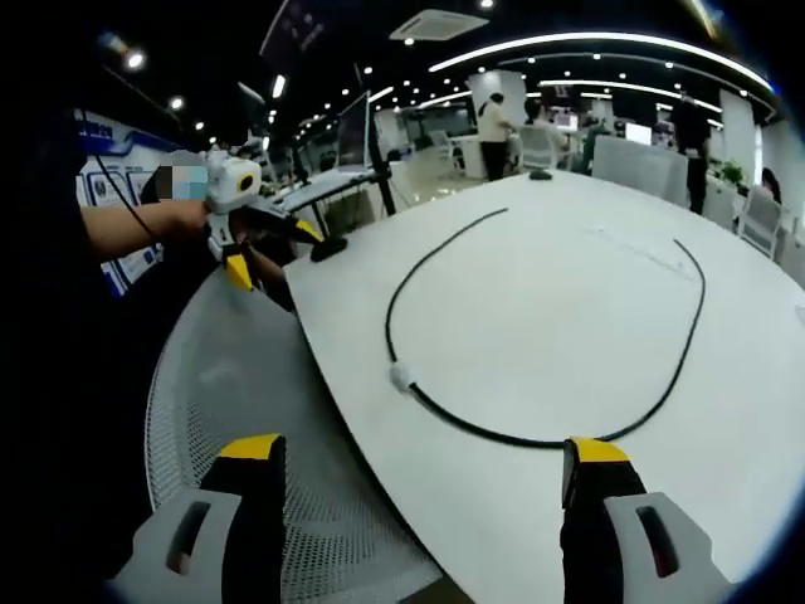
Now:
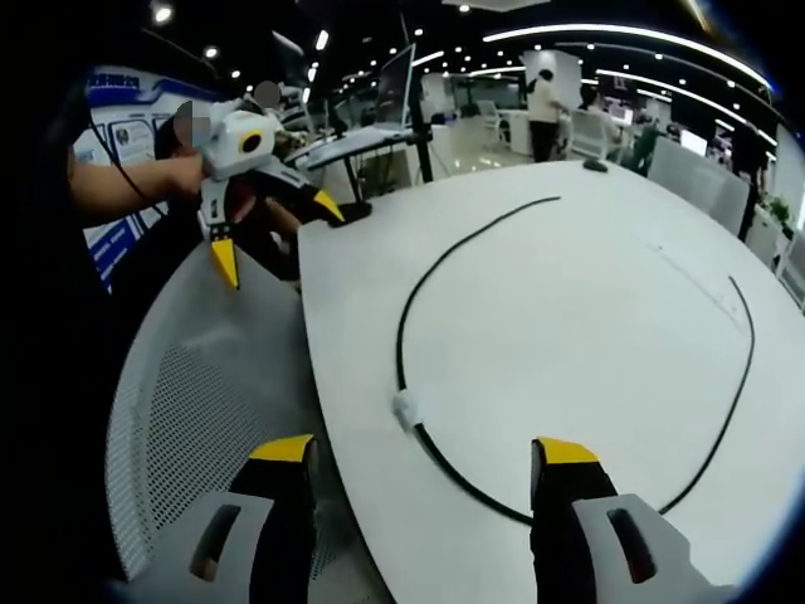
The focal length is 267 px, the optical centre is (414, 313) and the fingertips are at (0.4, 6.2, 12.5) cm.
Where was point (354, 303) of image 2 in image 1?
[344, 316]
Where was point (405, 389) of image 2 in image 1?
[397, 361]
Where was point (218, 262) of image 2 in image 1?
[234, 272]
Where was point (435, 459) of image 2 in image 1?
[430, 407]
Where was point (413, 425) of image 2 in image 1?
[407, 386]
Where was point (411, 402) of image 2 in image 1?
[403, 368]
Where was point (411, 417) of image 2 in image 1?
[405, 379]
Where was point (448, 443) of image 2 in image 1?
[440, 395]
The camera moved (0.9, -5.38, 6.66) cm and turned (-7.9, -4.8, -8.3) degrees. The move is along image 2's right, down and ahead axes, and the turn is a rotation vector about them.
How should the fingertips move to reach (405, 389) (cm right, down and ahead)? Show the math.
Same point in image 1: (397, 361)
Lens distortion: small
With the camera's turn undone = (397, 361) rotated by (7.9, 4.8, 8.3) degrees = (415, 322)
Shift in y = 322 - 389 = -67 px
Pixels from centre = 322 - 313 = 9 px
Depth = (focal length * move down - pixels from centre * move ahead) / shift = (267 * (-5.38) - 9 * 6.66) / (-67) = (-1436.46 - 59.94) / (-67) = -1496.4 / (-67) = 22.3 cm
Right of the camera: about -0.8 cm
Down from the camera: about 6.6 cm
From the fingertips = (right, down, depth) - fingertips = (-0.8, 6.6, 22.3) - (0.4, 6.2, 12.5) = (-1.2, 0.4, 9.8) cm
Between the fingers? no
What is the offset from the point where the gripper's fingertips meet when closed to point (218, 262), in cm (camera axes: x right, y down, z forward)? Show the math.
Same point in image 1: (234, 272)
Lens distortion: too large to triangulate
Depth by eye: about 20.7 cm
Right of the camera: about -19.4 cm
Down from the camera: about -5.0 cm
From the fingertips = (right, down, depth) - fingertips = (-19.4, -5.0, 20.7) - (0.4, 6.2, 12.5) = (-19.8, -11.2, 8.2) cm
Between the fingers? no
